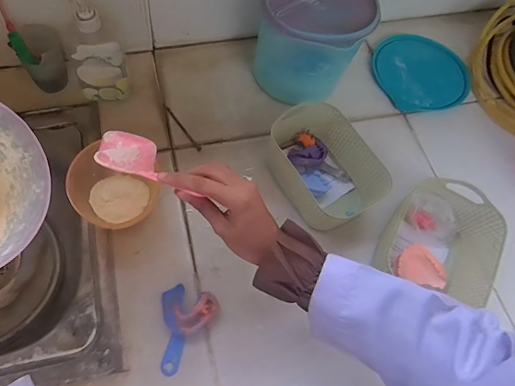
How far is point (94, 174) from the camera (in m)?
0.489
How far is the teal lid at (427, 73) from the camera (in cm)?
68.3
